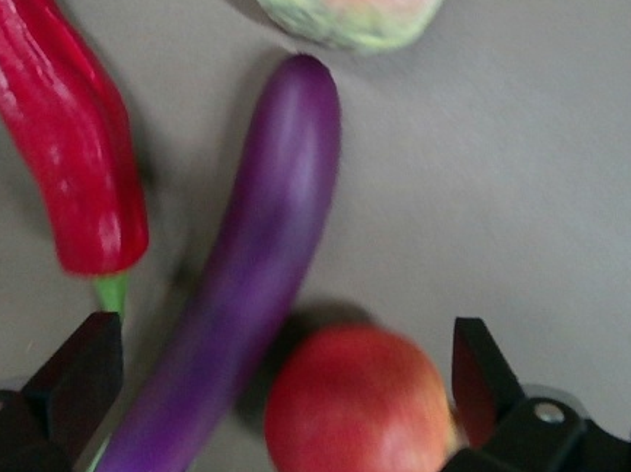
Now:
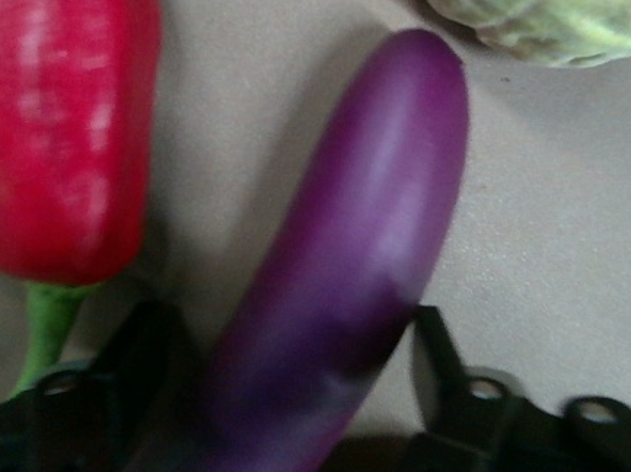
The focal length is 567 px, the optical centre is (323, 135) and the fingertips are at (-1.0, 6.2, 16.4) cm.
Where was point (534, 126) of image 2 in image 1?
[380, 86]
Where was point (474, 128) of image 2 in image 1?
[342, 101]
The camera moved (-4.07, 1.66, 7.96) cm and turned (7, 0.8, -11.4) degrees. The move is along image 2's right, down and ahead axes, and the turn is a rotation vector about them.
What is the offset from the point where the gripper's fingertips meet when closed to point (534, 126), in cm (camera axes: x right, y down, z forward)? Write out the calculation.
Same point in image 1: (380, 86)
Lens distortion: small
Without the rotation = (380, 86) rotated by (-7, -0.8, 11.4) degrees = (374, 166)
Parallax in x = 374 - 534 = -160 px
Pixels from centre = 374 - 323 = 51 px
Depth = (focal length * move right - pixels from centre * move ahead) / parallax = (567 * (-4.07) - 51 * 7.96) / (-160) = (-2307.69 - 405.96) / (-160) = -2713.65 / (-160) = 17.0 cm
Right of the camera = (x - centre x) * depth / focal length = (534 - 323) * 17.0 / 567 = 6.3 cm
Down from the camera = (y - centre y) * depth / focal length = (126 - 135) * 17.0 / 567 = -0.3 cm
Offset = (right, down, depth) - fingertips = (6.3, -0.3, 17.0) - (-1.0, 6.2, 16.4) = (7.3, -6.5, 0.6) cm
Is that point where the fingertips would close? no
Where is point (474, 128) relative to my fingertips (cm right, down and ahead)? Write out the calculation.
Same point in image 1: (342, 101)
Lens distortion: small
Without the rotation = (342, 101) rotated by (-7, -0.8, 11.4) degrees = (334, 174)
Parallax in x = 334 - 474 = -140 px
Pixels from centre = 334 - 323 = 11 px
Depth = (focal length * move right - pixels from centre * move ahead) / parallax = (567 * (-4.07) - 11 * 7.96) / (-140) = (-2307.69 - 87.56) / (-140) = -2395.25 / (-140) = 17.1 cm
Right of the camera = (x - centre x) * depth / focal length = (474 - 323) * 17.1 / 567 = 4.6 cm
Down from the camera = (y - centre y) * depth / focal length = (128 - 135) * 17.1 / 567 = -0.2 cm
Offset = (right, down, depth) - fingertips = (4.6, -0.2, 17.1) - (-1.0, 6.2, 16.4) = (5.6, -6.4, 0.7) cm
Is that point where the fingertips would close? no
